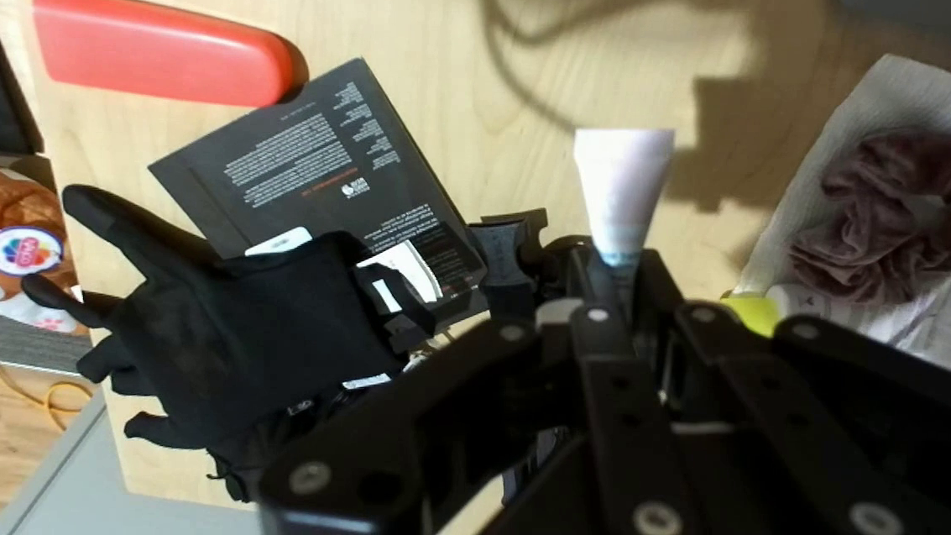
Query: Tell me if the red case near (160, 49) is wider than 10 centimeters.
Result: no
